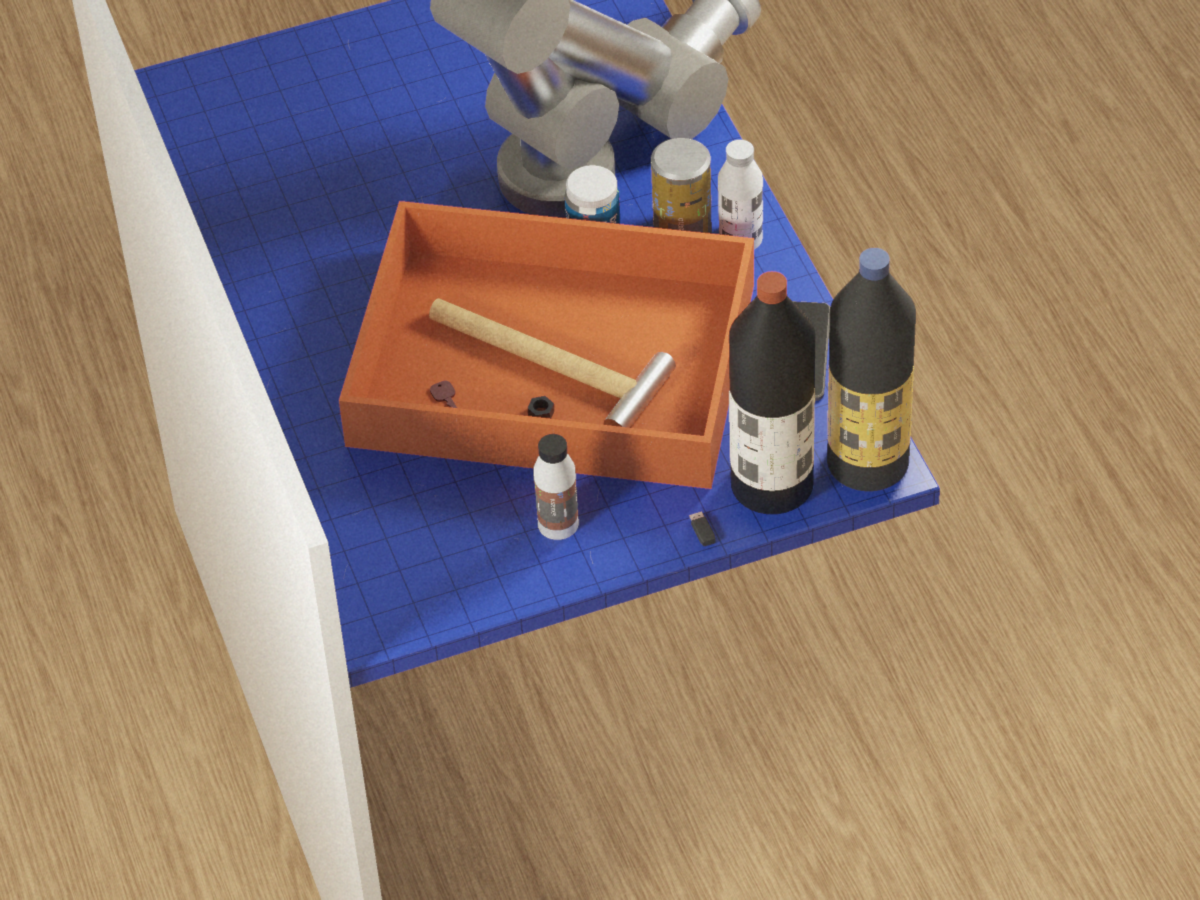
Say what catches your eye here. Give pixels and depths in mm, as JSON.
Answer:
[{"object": "nut", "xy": [541, 404], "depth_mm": 3837}, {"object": "key", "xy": [443, 393], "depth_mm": 3855}]

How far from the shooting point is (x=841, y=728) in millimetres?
4552

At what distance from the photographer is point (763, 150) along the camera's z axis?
17.195ft

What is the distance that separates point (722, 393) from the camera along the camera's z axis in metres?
3.76

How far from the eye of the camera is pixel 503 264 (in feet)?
13.06

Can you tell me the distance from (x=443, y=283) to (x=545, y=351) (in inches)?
6.92

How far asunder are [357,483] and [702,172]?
0.52m

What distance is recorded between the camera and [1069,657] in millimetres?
4612

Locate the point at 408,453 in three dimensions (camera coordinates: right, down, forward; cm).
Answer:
(-20.6, 0.4, 380.8)

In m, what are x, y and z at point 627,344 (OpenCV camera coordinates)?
(0.030, -0.116, 3.896)

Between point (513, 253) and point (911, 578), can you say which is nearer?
point (513, 253)

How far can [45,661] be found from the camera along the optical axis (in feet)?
15.32

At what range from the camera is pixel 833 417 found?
369.6cm

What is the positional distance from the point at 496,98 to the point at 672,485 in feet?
1.69

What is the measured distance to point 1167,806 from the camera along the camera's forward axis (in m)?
4.46

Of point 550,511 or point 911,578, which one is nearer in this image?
point 550,511

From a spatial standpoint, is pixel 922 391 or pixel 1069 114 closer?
pixel 922 391

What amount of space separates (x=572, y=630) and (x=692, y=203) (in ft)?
3.00
